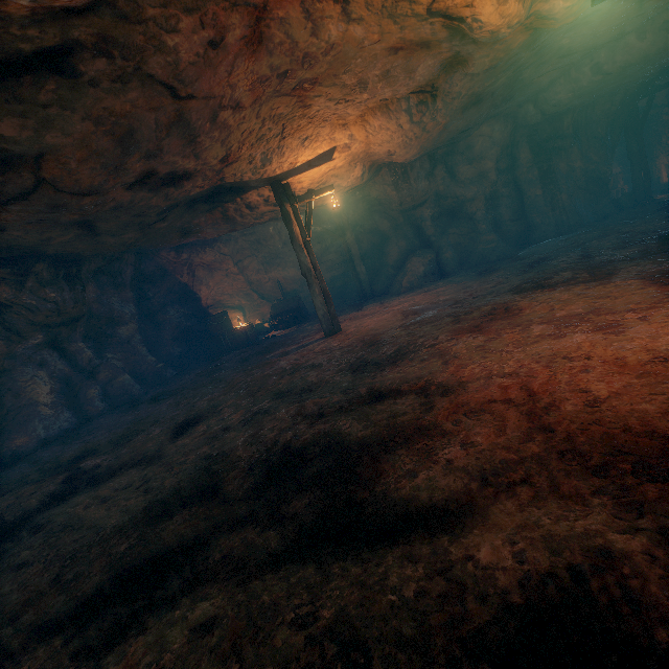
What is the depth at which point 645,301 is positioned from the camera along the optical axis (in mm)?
4664

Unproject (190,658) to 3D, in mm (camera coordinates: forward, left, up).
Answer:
(1980, 851, -1915)

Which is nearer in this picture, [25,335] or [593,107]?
[25,335]

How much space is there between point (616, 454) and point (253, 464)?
3.51 meters

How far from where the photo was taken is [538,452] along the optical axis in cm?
272

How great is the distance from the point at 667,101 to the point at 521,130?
9411mm

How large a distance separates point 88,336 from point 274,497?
12166 mm

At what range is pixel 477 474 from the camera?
2715 millimetres

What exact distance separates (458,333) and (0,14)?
6.65 m

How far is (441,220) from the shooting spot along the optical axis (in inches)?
591

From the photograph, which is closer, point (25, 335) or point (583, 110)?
point (25, 335)

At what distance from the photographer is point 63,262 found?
10.0m

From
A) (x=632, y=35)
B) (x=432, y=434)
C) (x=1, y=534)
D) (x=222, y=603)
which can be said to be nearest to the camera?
(x=222, y=603)

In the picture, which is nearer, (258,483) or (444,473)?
(444,473)

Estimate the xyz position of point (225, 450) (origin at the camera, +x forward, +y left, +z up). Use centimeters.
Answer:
(473, 155, -163)

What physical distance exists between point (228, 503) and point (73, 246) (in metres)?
8.39

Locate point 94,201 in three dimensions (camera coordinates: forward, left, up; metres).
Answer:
(6.23, 4.47, 2.48)

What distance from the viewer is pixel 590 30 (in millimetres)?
8305

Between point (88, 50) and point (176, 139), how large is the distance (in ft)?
6.73

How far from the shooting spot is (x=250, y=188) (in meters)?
10.1

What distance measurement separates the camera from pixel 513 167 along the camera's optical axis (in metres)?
14.1

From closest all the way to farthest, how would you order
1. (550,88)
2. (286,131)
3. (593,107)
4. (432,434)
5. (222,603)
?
(222,603), (432,434), (286,131), (550,88), (593,107)

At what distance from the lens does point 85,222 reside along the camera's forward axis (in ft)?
23.9
